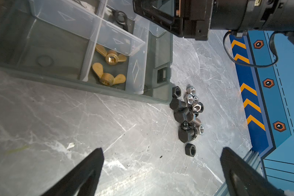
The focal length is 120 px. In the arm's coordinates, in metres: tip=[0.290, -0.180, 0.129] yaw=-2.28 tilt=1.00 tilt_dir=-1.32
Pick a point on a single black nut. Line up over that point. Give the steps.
Single black nut: pixel (190, 149)
Spot straight below the gripper: (107, 141)
Error right in the image ≈ 0.177 m
Error up in the image ≈ -0.028 m
Image right, in the arm's axes = (cos(yaw), sin(yaw)) = (cos(-2.28), sin(-2.28)) = (-0.651, -0.759)
Image up, in the arm's axes = (-sin(yaw), cos(yaw)) = (0.759, -0.651)
Move = error right × image right + error up × image up = 0.177 × (-0.651, -0.759) + (-0.028) × (0.759, -0.651) = (-0.136, -0.116) m
Goal = tip + move = (0.290, -0.180) + (-0.136, -0.116) = (0.154, -0.296) m
Length of the move = √((-0.136)² + (-0.116)²) = 0.179 m
Lined up already (within 0.02 m)? 0.179 ≥ 0.02, so no
